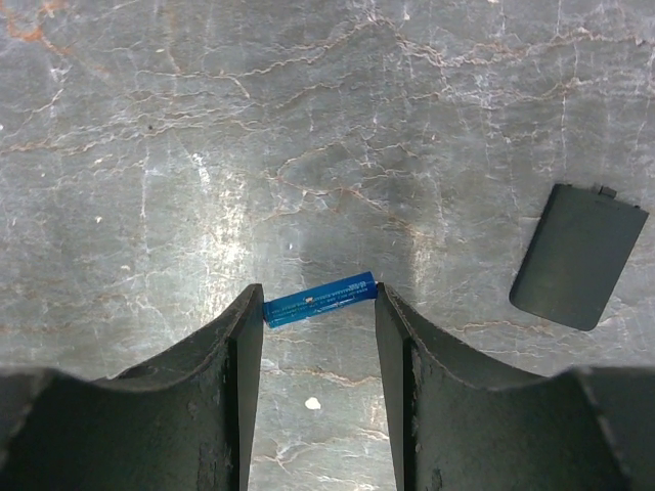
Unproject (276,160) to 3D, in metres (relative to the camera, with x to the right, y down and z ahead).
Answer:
(-0.022, -0.038, 0.178)

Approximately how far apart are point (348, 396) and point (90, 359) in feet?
0.431

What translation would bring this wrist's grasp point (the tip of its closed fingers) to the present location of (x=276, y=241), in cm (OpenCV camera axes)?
(-2.0, -2.0, 3.4)

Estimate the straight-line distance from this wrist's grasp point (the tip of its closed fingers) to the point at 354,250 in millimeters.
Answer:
39

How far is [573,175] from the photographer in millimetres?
168

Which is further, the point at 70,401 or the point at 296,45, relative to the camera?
the point at 296,45

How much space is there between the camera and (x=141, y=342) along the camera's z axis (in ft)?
0.647

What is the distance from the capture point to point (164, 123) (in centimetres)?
18.0

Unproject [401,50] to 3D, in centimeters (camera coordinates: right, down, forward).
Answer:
(3.2, -8.2, 16.7)

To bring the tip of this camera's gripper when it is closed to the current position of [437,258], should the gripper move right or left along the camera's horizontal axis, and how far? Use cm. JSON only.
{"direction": "right", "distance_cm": 5.2}

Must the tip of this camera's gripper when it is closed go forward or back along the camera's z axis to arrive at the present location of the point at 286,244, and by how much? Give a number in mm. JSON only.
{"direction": "forward", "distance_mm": 34}

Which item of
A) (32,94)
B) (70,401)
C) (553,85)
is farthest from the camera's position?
(32,94)

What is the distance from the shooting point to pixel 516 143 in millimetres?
168

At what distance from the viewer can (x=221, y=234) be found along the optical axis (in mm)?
185

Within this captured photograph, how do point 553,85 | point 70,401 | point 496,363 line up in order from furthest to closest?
1. point 553,85
2. point 496,363
3. point 70,401

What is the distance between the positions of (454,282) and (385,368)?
0.069 m

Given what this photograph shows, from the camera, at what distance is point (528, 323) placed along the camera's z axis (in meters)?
0.179

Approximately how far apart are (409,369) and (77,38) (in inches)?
7.86

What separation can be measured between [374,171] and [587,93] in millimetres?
93

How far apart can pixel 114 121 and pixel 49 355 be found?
12.4 centimetres

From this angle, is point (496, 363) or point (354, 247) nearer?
point (496, 363)

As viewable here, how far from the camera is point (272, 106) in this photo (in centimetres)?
17.5

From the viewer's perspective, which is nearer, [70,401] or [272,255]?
[70,401]

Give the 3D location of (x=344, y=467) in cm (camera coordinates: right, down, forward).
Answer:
(0.9, 11.0, 19.7)

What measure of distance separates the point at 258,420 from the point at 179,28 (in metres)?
0.186

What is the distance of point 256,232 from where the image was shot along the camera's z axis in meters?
0.184

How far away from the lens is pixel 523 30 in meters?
0.162
